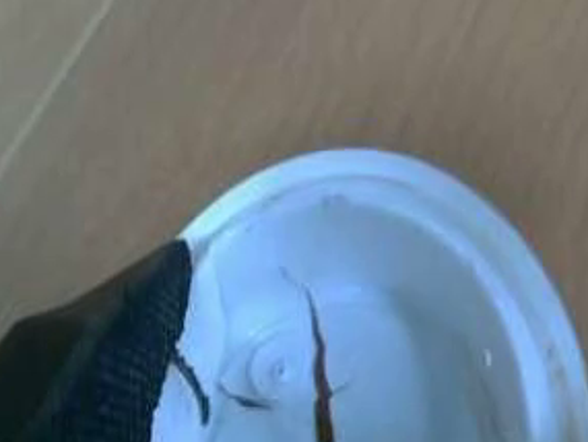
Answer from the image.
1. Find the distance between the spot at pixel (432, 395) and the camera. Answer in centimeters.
Roughly 12.6 centimeters.
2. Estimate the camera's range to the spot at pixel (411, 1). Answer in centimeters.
About 15.8 centimeters from the camera.
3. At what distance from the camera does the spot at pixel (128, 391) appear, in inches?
It's roughly 3.9 inches from the lens.
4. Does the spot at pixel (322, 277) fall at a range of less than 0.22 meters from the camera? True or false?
true
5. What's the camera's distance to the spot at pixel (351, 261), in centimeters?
Roughly 13.1 centimeters.
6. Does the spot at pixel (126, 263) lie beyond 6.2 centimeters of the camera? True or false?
true
